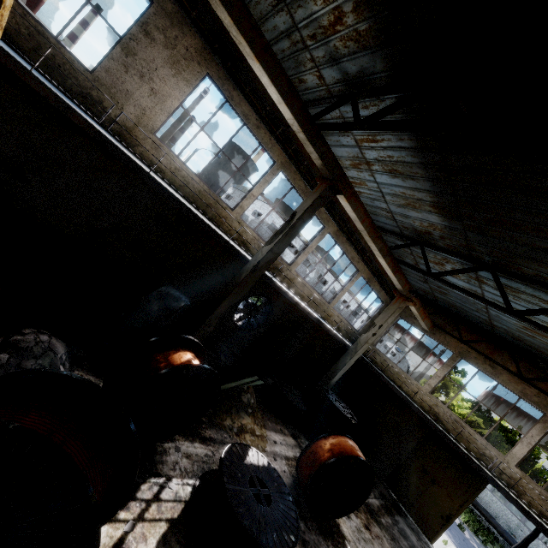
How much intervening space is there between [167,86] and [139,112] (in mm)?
1195

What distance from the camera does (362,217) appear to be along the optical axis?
1012 cm

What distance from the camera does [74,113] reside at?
19.7 ft

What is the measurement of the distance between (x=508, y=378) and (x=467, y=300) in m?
4.10

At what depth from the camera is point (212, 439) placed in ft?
23.4

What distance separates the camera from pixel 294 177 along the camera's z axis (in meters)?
11.6

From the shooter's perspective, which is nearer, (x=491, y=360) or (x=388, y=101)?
(x=388, y=101)

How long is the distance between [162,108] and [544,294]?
1369 centimetres

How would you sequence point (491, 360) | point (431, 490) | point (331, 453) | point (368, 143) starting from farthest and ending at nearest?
point (491, 360) > point (431, 490) > point (368, 143) > point (331, 453)

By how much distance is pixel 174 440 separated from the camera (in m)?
6.16

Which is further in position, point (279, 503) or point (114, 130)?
point (114, 130)

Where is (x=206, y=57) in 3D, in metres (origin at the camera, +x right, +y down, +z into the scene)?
(-2.10, -6.77, 8.58)

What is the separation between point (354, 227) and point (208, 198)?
7749 millimetres

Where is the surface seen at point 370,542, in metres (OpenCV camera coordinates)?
(3.03, 8.46, 8.63)

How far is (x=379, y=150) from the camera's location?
29.5 ft

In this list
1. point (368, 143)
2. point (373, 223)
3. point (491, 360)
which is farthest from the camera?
point (491, 360)

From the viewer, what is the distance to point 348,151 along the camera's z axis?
1034cm

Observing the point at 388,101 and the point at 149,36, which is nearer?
the point at 388,101

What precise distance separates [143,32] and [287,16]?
4.05 meters

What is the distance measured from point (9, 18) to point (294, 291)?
42.2ft

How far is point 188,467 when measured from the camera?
5863mm

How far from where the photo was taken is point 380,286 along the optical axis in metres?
17.4

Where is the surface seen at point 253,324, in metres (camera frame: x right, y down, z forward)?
(-1.06, 2.54, 13.91)
